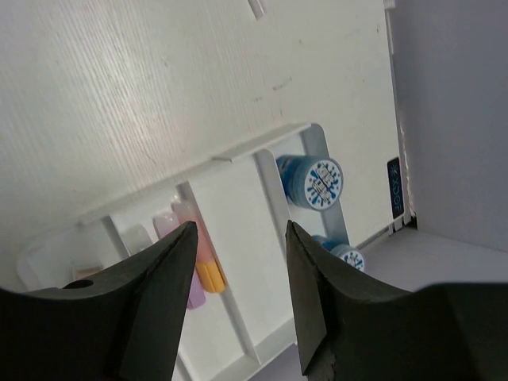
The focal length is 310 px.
The along-axis distance from the fingertips to the white divided tray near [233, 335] works out to 3.2 centimeters.
The left/right displacement of the white divided tray relative to the tool tip is 2.1 centimeters to the left.
